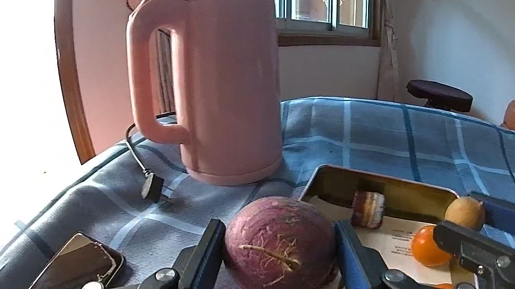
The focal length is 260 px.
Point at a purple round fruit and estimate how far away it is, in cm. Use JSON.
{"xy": [280, 243], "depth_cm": 9.2}
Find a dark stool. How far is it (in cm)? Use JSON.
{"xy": [447, 98], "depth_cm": 170.5}
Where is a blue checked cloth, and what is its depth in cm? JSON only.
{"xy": [463, 154], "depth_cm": 34.0}
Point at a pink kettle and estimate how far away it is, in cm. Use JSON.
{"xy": [227, 132], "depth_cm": 28.3}
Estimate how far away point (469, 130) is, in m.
0.36
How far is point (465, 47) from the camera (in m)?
1.79
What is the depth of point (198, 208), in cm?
26.0
